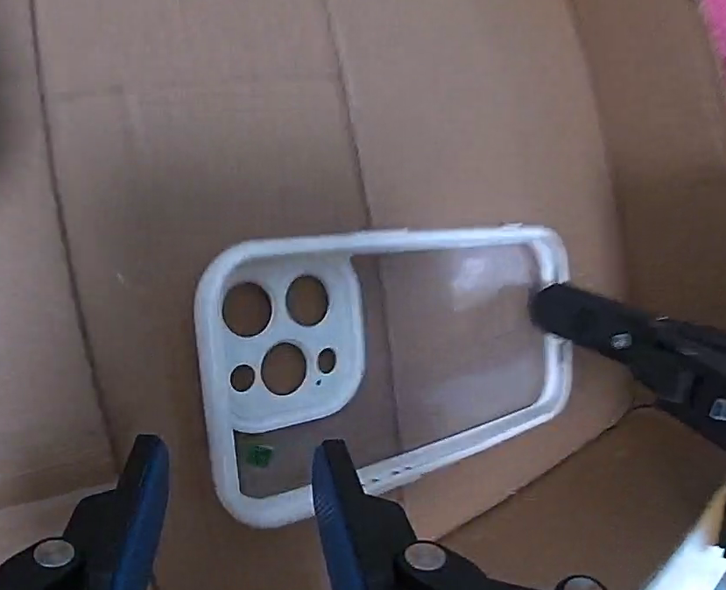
I'd like to know the distance between the spot at pixel (573, 146) and the phone case @ (381, 368). In cm, please.
Answer: 13.8
The spot at pixel (187, 155) from the spot at pixel (117, 376), distance? In cm, please.
Answer: 5.7
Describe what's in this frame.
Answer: A wrist or gripper camera looks down into a cardboard box holding a clear-backed phone case with a pale frame, with gripper fingers at the bottom and another black tool reaching in from the right.
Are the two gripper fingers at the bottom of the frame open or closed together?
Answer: open, with a gap between them
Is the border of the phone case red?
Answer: No, the phone case's border is white.
More than 31 centimeters between the camera and the phone case @ (381, 368)? Yes or no?
Answer: No
